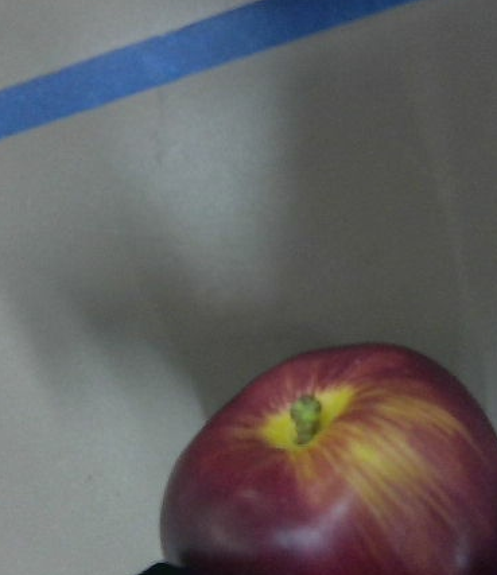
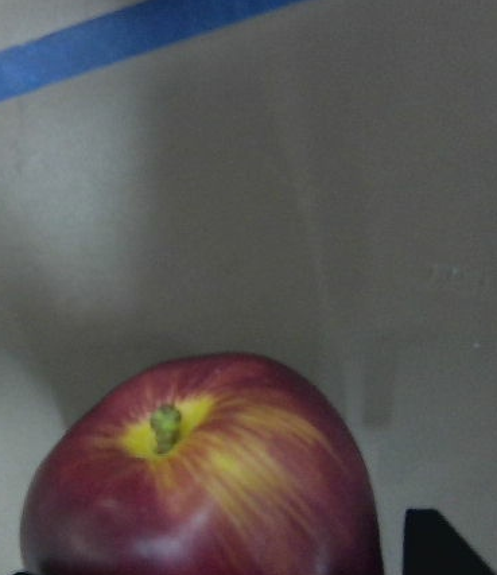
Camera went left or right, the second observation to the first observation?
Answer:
Left.
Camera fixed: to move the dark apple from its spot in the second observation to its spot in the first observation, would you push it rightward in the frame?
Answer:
Yes.
